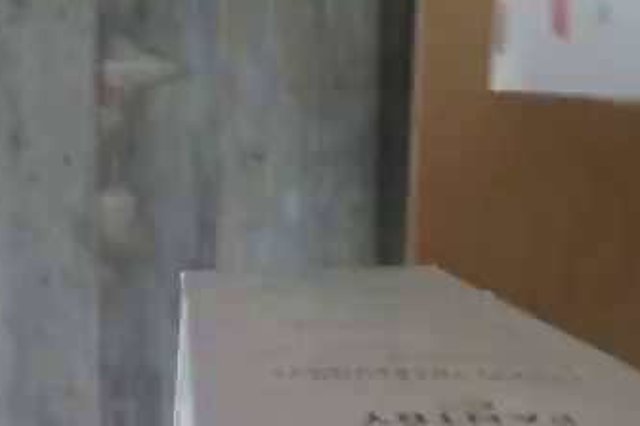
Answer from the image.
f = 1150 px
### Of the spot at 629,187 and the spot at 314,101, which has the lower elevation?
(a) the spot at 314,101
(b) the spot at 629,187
(a)

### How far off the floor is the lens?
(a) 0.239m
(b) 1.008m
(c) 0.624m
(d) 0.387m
(d)

